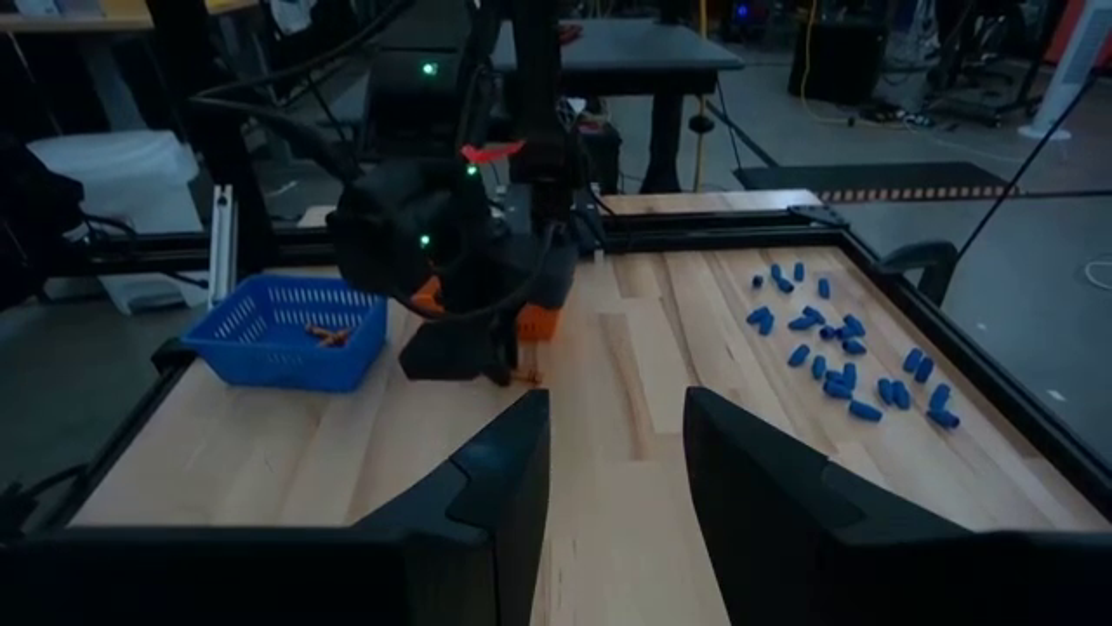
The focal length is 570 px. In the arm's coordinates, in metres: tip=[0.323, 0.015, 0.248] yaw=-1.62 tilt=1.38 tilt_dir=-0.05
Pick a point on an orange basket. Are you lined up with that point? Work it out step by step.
Orange basket: pixel (542, 324)
Where the gripper would land, going straight down: below the image
Gap right in the image ≈ -0.028 m
Gap up in the image ≈ 0.382 m
Image right, in the arm's axes = (cos(yaw), sin(yaw)) = (cos(-1.62), sin(-1.62)) = (-0.049, -0.999)
Image up, in the arm's axes = (-sin(yaw), cos(yaw)) = (0.999, -0.049)
Move = gap right × image right + gap up × image up = -0.028 × (-0.049, -0.999) + 0.382 × (0.999, -0.049) = (0.383, 0.009) m
New position = tip + move = (0.323, 0.015) + (0.383, 0.009) = (0.706, 0.024) m
Distance to move = √(0.383² + 0.009²) = 0.383 m
Lined up (within 0.02 m)? 0.383 ≥ 0.02, so no
